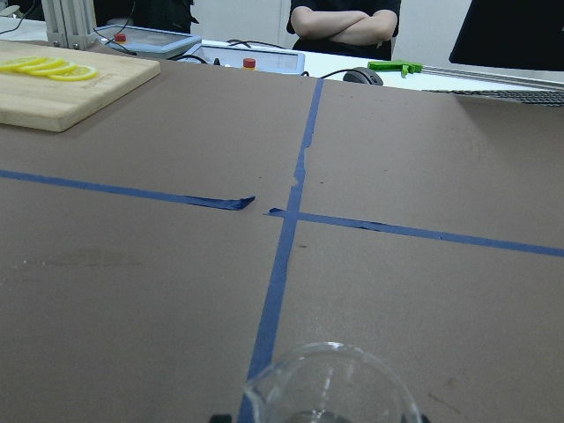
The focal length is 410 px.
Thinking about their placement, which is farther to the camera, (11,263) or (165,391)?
(11,263)

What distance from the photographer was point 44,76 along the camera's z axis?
482 millimetres

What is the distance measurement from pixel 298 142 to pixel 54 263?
0.265m

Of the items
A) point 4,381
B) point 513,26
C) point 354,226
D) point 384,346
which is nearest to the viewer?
point 4,381

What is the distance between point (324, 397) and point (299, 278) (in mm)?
101

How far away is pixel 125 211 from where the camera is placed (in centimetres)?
30.0

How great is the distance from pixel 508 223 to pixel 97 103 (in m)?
0.425

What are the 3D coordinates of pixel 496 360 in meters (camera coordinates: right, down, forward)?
(0.114, 0.080, 0.216)

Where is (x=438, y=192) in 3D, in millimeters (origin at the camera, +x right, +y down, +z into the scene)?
(141, -16, 369)

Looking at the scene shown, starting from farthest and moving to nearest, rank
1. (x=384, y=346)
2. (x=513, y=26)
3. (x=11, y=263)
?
(x=513, y=26), (x=11, y=263), (x=384, y=346)

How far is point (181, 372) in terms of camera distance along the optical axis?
194 millimetres

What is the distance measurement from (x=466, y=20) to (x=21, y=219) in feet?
2.162

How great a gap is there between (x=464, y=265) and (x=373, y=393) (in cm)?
15.4

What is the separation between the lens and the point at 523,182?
0.401 meters

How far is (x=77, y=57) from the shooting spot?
0.563 meters

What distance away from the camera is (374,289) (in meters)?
0.254

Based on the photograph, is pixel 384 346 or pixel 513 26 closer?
pixel 384 346

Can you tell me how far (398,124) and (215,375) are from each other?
0.406 m

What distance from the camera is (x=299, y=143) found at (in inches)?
17.09

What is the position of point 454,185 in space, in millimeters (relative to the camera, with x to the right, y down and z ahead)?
(161, -23, 384)

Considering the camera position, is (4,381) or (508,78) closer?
(4,381)

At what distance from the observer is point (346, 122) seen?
49.8cm

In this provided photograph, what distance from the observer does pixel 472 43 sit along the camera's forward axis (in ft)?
2.141
